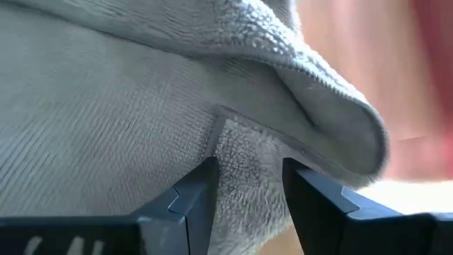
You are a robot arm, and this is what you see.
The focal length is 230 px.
| range to the grey cloth at (123,69) | 10.7 cm. |
| in-plane offset from the tool axis to the grey cloth at (123,69) | Left by 6.0 cm, up by 4.4 cm. |
